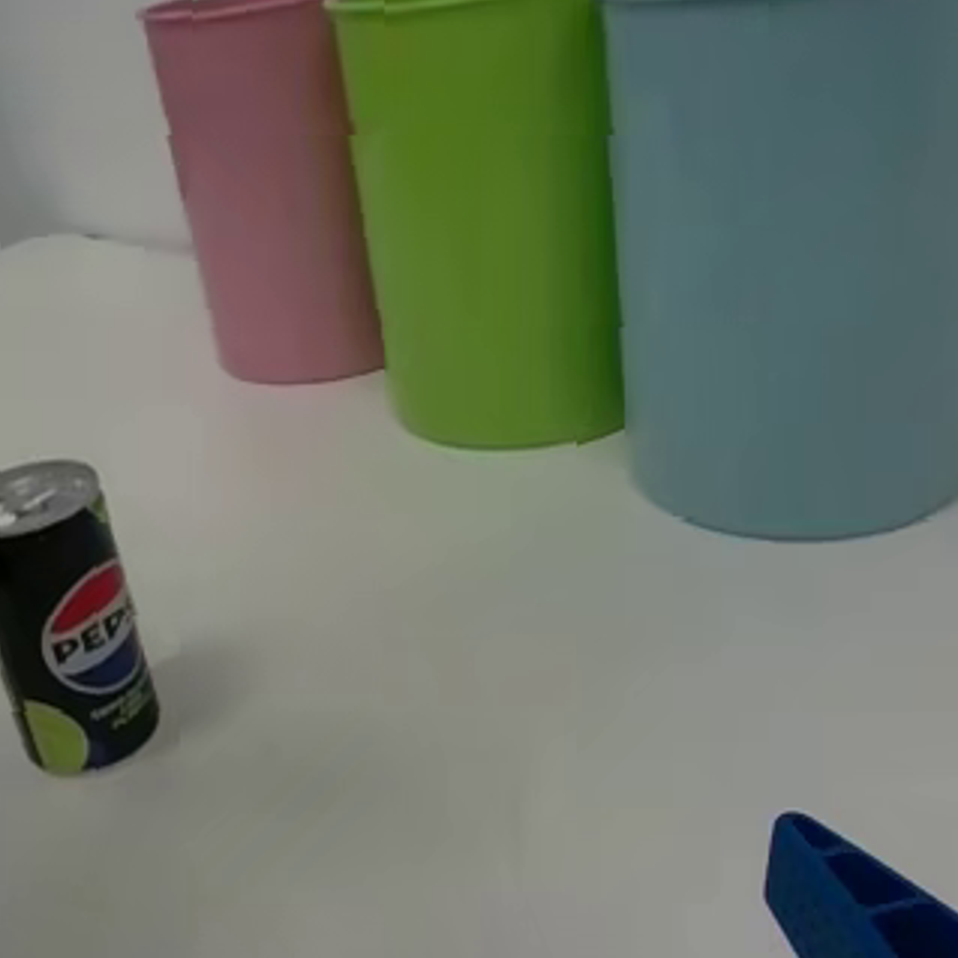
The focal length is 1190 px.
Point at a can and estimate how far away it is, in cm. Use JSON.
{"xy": [43, 563], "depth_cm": 38.5}
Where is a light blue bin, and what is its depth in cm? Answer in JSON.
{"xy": [809, 196], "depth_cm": 43.3}
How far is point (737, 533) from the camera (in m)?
0.514
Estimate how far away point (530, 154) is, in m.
0.543
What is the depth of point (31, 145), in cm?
117.9
